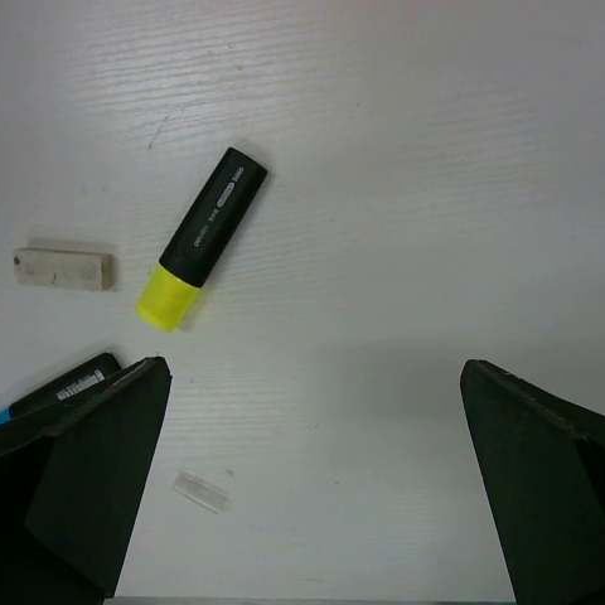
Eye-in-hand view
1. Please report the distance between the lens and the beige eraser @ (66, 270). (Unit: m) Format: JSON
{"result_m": 0.277}
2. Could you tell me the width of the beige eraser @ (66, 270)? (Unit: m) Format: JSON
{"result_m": 0.022}
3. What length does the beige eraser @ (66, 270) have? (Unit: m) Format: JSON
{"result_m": 0.057}
